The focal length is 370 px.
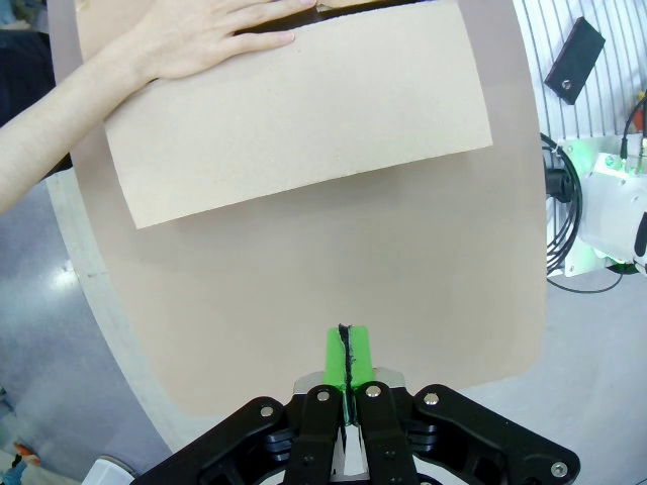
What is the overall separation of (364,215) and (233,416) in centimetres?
32.8

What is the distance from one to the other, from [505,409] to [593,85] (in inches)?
56.79

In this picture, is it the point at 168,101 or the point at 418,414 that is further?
the point at 168,101

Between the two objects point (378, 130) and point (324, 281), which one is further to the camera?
point (324, 281)

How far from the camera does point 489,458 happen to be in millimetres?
82

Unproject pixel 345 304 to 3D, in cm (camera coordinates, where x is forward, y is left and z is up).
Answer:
(45.2, -2.9, -7.2)

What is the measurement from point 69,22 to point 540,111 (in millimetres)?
706

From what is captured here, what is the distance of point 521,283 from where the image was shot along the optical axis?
421mm

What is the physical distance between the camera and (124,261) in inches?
18.13

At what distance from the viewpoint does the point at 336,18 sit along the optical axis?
252mm

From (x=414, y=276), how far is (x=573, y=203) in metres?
0.305

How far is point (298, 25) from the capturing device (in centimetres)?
28.4

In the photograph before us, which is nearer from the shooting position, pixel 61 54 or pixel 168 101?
pixel 168 101

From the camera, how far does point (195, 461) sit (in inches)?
3.41

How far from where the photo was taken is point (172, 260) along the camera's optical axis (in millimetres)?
452

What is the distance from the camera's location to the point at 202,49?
0.251m

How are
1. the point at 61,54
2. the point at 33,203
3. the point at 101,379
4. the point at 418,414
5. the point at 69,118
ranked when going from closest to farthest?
the point at 418,414
the point at 69,118
the point at 61,54
the point at 33,203
the point at 101,379

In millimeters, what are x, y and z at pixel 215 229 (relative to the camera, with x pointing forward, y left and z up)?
(433, 129, 21)

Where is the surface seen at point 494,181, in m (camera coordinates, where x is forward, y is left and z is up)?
(0.382, -0.197, 0.075)

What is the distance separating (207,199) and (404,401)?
0.251 metres

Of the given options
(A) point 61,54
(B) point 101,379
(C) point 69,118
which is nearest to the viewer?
(C) point 69,118

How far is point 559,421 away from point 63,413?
3142mm

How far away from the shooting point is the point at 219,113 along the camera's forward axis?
0.283 m
